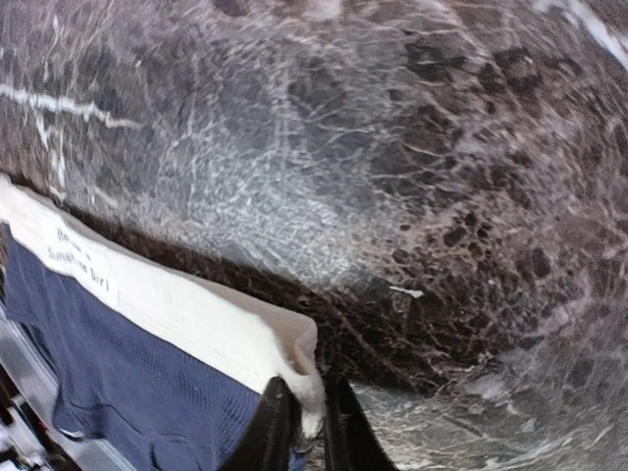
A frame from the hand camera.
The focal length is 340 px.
**Question:** Estimate the distance from the camera to the point at 94,280. Answer in a sentence.
**Answer:** It's about 13.1cm away.

**Question:** What's the distance from my viewpoint to the point at 179,445? Answer in a sentence.
**Answer:** That's 16.3cm.

**Question:** What is the range offset of the point at 92,32 behind the point at 329,14? Tell me briefly.
**Answer:** Just about 3.1cm.

**Question:** How far into the scene is the point at 434,456, counting from the camera? Tell me briefly.
**Answer:** About 9.6cm from the camera.

